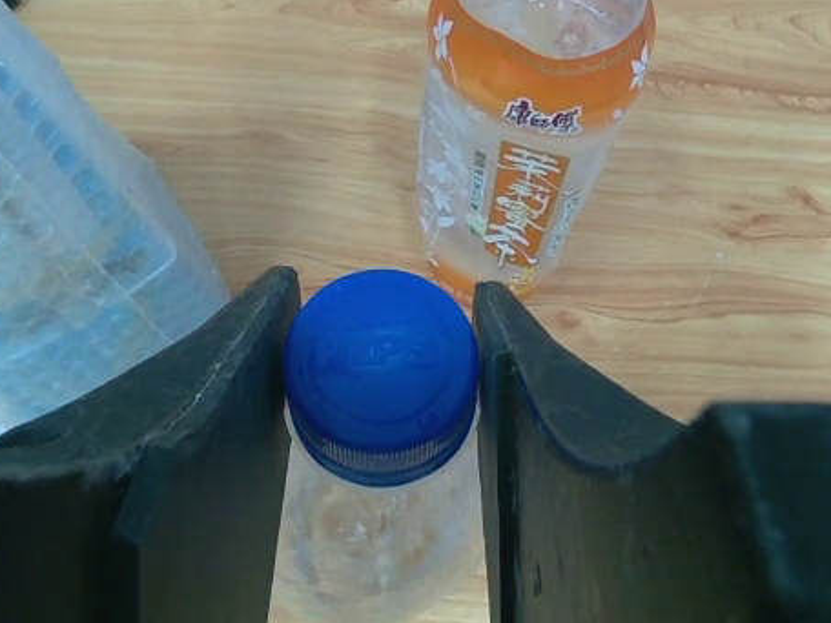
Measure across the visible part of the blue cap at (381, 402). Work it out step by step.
True size ≈ 3.3 cm
Endpoints: (381, 270), (381, 485)
Size in the image = 485 − 270 = 215 px
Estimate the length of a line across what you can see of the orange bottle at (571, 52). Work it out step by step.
True size ≈ 6.2 cm
Endpoints: (428, 42), (650, 59)
Size in the image = √((650 − 428)² + (59 − 42)²) = 223 px
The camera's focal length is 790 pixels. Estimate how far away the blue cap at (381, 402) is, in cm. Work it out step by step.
Depth = focal length × true size / size in the image = 790 × 3.3 / 215 = 12.1 cm
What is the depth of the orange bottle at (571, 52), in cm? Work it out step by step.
Depth = focal length × true size / size in the image = 790 × 6.2 / 223 = 22.0 cm
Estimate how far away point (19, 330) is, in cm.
25.9
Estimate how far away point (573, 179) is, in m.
0.252
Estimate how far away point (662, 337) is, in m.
0.355
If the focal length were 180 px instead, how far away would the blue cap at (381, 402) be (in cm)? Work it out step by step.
Depth = focal length × true size / size in the image = 180 × 3.3 / 215 = 2.8 cm
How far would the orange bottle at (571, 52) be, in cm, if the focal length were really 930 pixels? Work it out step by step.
Depth = focal length × true size / size in the image = 930 × 6.2 / 223 = 25.9 cm
